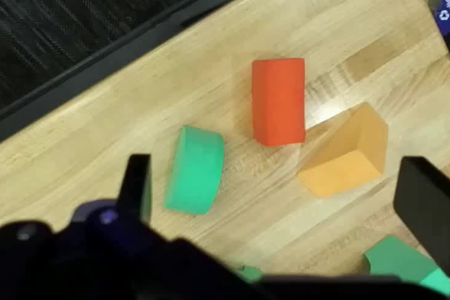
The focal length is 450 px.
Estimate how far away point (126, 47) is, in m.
1.328
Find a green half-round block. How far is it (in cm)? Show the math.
Pixel: (199, 161)
Edges: (187, 212), (206, 130)
Span in the image = sqrt((206 - 187)^2 + (212 - 130)^2) = 84 px
True span ≈ 7.4 cm
Distance = focal length * true span / span in the image = 450 * 7.4 / 84 = 39.6 cm
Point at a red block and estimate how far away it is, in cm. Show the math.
Pixel: (278, 73)
Edges: (278, 59), (279, 145)
Span in the image = sqrt((279 - 278)^2 + (145 - 59)^2) = 86 px
True span ≈ 7.5 cm
Distance = focal length * true span / span in the image = 450 * 7.5 / 86 = 39.2 cm
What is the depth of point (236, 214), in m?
0.439
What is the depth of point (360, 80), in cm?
44.0
